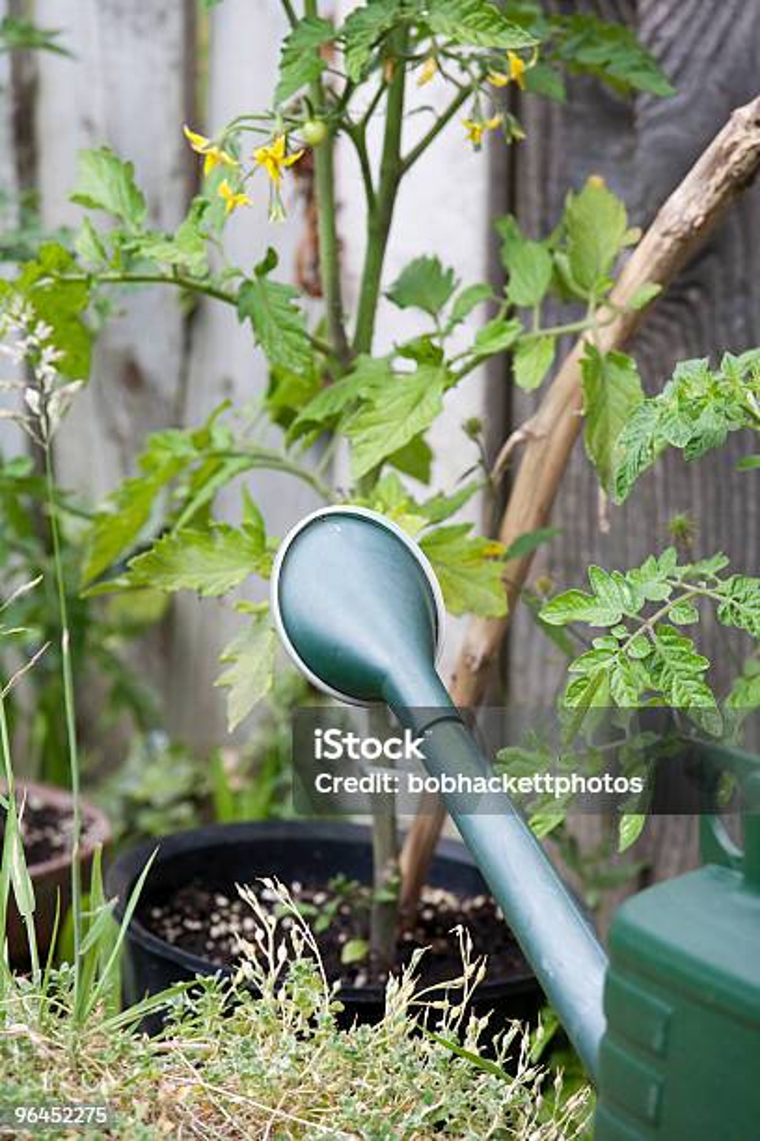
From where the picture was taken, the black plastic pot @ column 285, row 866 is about 1.71m away.
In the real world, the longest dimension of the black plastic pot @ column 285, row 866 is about 0.32m.
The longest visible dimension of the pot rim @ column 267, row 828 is 0.30m.
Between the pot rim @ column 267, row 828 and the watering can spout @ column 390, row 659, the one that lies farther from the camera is the pot rim.
